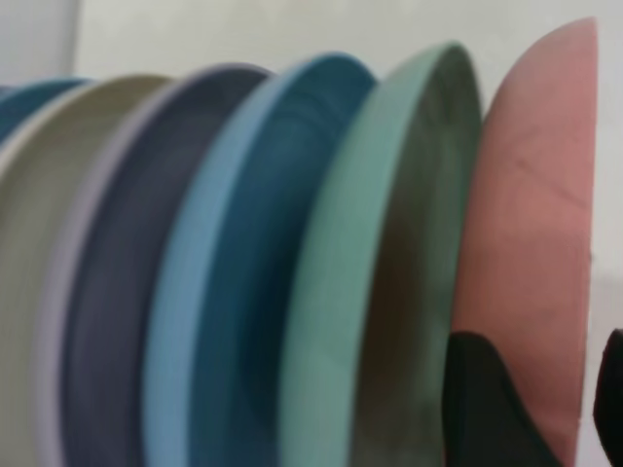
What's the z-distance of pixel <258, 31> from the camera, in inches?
15.2 in
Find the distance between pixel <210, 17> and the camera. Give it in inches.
15.8 in
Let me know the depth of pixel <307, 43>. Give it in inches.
14.6 in
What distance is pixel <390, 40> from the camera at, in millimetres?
346 mm
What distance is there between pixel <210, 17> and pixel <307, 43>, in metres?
0.077 m
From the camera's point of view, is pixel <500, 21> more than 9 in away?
Yes
